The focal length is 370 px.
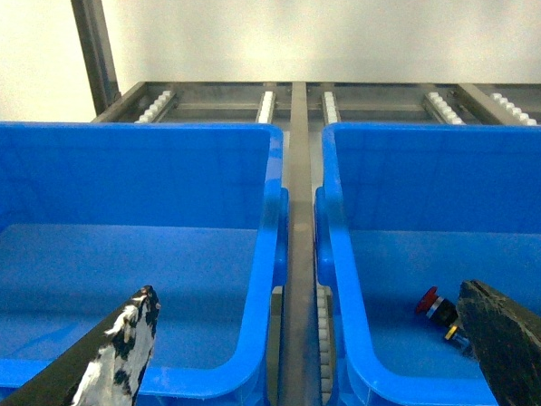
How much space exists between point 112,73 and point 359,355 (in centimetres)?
92.8

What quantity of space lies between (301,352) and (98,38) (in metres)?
0.85

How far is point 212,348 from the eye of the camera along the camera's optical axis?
0.38 meters

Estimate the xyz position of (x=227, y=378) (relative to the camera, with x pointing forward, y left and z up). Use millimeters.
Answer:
(184, 22, -89)

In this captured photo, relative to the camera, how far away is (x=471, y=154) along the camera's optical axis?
0.43 meters

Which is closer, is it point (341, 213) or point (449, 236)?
point (341, 213)

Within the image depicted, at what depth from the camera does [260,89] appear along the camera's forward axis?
1029 mm

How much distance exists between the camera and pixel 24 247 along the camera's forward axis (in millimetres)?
508

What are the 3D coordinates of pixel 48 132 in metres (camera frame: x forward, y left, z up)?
(0.458, 0.271, 0.086)

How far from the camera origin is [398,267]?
460 millimetres

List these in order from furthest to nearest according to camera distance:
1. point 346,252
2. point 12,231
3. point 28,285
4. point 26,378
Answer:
1. point 12,231
2. point 28,285
3. point 346,252
4. point 26,378

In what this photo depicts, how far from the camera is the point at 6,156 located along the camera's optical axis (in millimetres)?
481

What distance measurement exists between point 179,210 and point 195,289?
0.12 metres

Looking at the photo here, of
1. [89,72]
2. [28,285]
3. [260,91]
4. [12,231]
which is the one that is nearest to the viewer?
[28,285]

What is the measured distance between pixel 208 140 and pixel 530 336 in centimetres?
40.2

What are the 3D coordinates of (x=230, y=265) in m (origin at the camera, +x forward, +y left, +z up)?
(0.469, 0.050, -0.081)

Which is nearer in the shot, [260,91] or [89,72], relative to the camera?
[89,72]

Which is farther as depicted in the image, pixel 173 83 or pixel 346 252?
pixel 173 83

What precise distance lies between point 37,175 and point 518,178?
2.033 feet

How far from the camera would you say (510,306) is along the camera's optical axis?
0.08 metres

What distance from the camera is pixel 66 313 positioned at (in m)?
0.43

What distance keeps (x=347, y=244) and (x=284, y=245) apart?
0.173 ft

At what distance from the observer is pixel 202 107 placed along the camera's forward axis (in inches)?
40.98
